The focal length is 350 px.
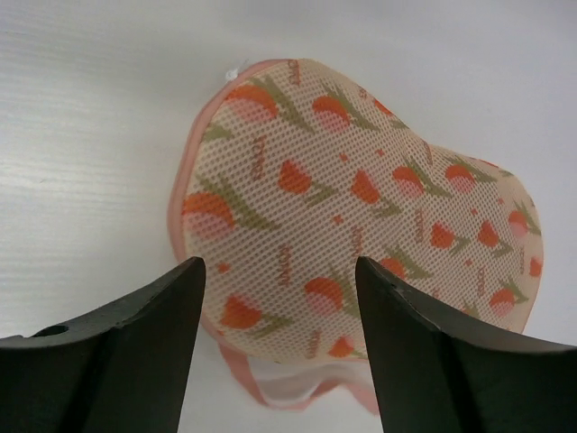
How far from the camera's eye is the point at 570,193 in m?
0.406

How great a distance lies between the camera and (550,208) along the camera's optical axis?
387mm

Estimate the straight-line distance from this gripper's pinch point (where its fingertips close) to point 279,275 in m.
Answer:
0.043

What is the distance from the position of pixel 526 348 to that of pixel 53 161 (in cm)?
21.5

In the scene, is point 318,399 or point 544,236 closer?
point 318,399

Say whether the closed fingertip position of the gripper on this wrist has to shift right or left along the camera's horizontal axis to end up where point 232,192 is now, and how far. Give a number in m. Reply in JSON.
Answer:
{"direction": "left", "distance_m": 0.025}

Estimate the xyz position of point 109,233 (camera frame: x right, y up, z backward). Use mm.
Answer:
(-100, -8, -197)

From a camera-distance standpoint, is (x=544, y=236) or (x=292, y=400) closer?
(x=292, y=400)

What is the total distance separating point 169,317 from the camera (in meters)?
0.105

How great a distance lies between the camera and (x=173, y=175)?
0.697 feet

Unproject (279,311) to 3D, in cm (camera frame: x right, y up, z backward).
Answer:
(-0.5, -5.0, -19.3)

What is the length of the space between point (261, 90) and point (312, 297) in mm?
117

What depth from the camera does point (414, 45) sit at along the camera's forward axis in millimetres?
302

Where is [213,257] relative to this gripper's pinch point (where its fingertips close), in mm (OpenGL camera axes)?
(-34, 1, -27)

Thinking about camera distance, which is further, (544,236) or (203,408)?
(544,236)

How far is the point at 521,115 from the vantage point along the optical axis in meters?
0.368

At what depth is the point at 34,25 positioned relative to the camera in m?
0.184

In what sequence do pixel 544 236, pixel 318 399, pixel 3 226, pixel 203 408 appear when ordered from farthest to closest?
pixel 544 236
pixel 318 399
pixel 203 408
pixel 3 226

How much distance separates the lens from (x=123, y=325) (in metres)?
0.080

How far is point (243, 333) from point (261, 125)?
111mm

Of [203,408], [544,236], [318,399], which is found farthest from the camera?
[544,236]

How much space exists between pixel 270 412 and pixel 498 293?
0.200 meters

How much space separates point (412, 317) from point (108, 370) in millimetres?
69

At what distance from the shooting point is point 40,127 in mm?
184

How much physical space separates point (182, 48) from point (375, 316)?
19.4cm

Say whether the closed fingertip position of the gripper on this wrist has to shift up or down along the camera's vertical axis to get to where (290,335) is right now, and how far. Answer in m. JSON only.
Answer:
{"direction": "down", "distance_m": 0.045}

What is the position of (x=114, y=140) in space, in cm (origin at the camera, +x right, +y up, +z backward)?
(-9.8, 4.5, -19.9)
